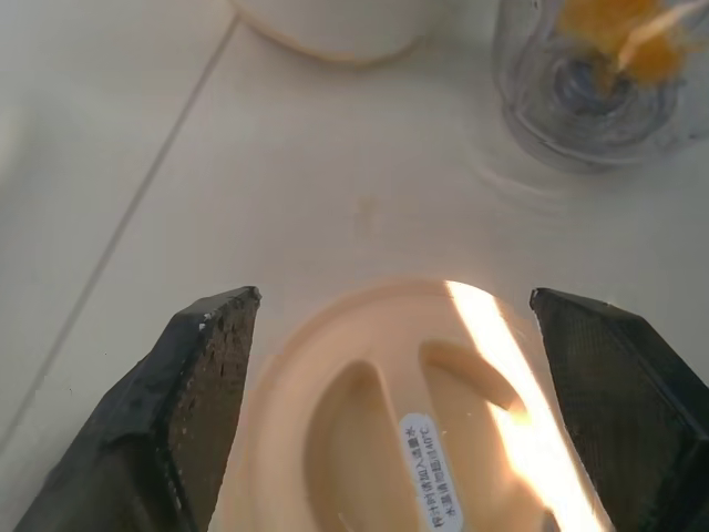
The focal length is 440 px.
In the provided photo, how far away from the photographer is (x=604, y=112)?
0.676ft

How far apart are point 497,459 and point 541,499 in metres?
0.019

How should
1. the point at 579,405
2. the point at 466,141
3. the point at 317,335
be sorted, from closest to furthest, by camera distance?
the point at 579,405 < the point at 317,335 < the point at 466,141

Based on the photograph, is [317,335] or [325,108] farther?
[325,108]

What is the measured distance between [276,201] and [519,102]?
13.2cm

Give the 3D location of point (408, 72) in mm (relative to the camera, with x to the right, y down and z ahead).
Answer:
(31, -100, 226)

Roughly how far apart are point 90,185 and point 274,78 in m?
0.105

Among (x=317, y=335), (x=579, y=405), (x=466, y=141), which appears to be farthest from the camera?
(x=466, y=141)

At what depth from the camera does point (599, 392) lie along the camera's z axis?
75 millimetres

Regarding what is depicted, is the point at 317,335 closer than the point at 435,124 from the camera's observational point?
Yes

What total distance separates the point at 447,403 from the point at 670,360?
0.099 metres

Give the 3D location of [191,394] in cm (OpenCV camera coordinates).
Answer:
(-2.3, 1.9, 6.2)

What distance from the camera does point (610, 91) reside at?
204 millimetres

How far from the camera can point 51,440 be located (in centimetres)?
16.7

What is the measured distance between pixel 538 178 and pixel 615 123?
50mm

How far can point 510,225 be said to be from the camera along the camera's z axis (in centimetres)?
19.5

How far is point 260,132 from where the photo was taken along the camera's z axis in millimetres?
216

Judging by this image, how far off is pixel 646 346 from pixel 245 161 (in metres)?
0.183

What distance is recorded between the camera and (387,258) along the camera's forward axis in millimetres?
188

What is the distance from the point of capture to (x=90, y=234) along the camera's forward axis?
0.199 metres

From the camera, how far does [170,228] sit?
19.8 cm

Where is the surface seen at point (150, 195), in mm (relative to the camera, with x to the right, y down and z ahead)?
(-94, -33, 204)
